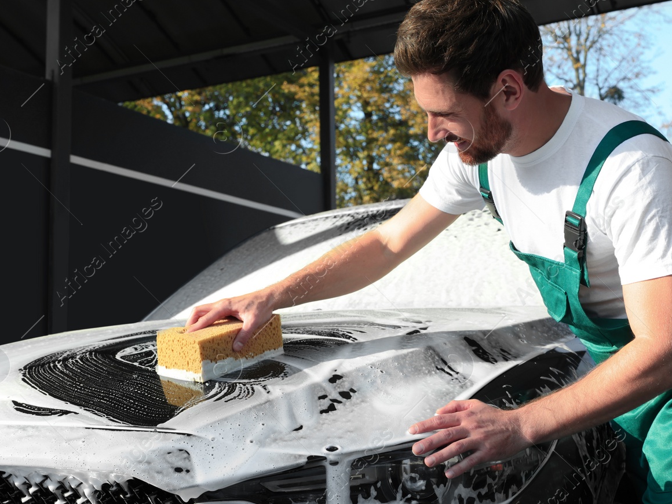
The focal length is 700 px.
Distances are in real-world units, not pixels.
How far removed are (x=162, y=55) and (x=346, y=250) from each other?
21.6ft

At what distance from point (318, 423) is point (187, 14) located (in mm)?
6657

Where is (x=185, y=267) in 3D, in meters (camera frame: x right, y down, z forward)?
(-1.28, 0.13, 6.01)

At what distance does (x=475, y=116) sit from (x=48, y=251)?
3787 millimetres

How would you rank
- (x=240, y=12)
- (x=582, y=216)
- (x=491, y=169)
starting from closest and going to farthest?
(x=582, y=216) → (x=491, y=169) → (x=240, y=12)

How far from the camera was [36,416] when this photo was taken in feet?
3.89

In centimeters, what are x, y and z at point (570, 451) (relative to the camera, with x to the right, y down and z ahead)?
(48, 41, 144)

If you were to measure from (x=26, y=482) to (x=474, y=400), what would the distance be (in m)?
0.75

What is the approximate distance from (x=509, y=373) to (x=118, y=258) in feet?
14.2

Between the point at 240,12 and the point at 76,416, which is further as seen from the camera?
the point at 240,12

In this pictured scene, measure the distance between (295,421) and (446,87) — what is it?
810mm

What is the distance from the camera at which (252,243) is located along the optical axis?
304cm

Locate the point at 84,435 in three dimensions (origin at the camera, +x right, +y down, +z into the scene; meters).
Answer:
(-0.39, 0.29, 1.11)

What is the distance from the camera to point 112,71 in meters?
9.05

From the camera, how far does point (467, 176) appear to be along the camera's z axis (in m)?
1.92

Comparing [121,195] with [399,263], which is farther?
[121,195]

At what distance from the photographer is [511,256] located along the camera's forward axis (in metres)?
2.27

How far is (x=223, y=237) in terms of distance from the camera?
6426 mm

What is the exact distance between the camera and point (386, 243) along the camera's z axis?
6.67 feet

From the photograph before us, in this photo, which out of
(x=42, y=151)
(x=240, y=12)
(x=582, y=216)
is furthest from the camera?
(x=240, y=12)

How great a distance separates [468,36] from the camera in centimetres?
152

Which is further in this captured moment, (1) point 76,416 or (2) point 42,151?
(2) point 42,151

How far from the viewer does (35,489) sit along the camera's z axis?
112cm
